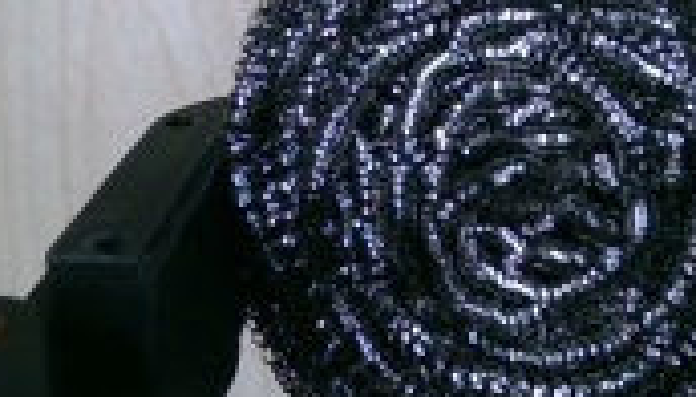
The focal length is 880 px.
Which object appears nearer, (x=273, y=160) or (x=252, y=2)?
(x=273, y=160)

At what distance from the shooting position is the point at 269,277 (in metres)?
0.07

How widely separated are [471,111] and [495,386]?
0.02 m

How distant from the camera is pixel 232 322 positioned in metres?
0.08

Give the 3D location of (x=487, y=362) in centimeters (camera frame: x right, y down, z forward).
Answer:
(1.1, 1.2, 6.7)

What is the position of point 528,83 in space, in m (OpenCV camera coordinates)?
(0.013, -0.009, 0.064)

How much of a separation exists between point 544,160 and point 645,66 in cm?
1.0

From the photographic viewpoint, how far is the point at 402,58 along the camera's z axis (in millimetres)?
67

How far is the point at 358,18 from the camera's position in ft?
0.23

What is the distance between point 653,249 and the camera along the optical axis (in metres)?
0.06

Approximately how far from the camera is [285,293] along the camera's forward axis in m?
0.07

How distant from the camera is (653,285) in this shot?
2.55 inches

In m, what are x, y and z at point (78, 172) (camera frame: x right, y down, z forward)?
(-0.041, -0.004, 0.138)

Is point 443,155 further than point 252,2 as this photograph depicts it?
No

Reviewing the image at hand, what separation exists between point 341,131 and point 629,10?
0.02 m

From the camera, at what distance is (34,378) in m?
0.06

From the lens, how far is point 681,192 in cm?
6.4

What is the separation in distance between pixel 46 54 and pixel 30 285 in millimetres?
35

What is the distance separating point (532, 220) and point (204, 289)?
29 mm

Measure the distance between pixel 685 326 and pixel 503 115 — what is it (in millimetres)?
21

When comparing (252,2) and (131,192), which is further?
(252,2)
